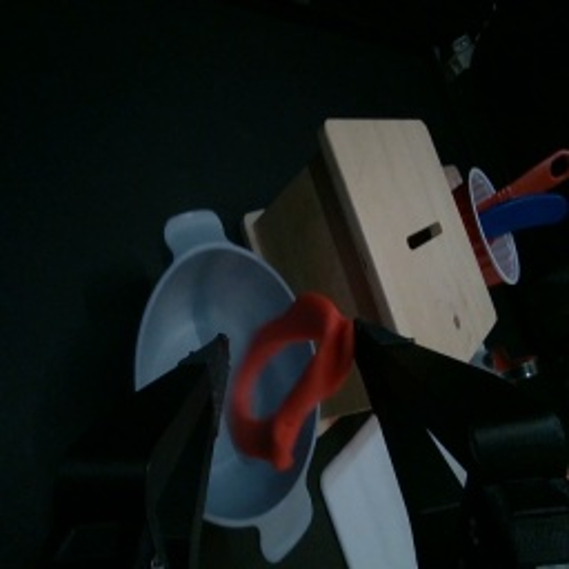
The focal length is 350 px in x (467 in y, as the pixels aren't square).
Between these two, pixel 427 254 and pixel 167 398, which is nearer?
pixel 167 398

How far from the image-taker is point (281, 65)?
1.241 feet

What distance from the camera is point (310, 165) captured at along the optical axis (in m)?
0.229

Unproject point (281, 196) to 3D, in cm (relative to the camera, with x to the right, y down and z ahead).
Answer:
(-0.4, -5.1, 25.3)

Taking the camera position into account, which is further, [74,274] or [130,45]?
[130,45]

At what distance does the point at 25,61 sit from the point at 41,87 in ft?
0.048

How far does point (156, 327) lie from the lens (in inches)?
7.77

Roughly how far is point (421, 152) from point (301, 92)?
0.537 feet

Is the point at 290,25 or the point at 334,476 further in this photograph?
the point at 290,25

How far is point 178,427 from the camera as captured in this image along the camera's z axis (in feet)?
0.285

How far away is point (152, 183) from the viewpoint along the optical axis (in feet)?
0.825

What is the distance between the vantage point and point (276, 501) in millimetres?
194

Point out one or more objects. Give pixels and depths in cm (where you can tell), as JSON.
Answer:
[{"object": "dough ring", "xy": [290, 381]}, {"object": "bowl", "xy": [214, 318], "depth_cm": 24.1}]

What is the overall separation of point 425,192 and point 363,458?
176 millimetres

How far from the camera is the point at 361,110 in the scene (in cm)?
46.1

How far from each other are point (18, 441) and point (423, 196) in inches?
11.01

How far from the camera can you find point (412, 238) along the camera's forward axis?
9.69 inches

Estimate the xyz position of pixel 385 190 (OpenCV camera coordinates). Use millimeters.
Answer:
(66, -50, 233)
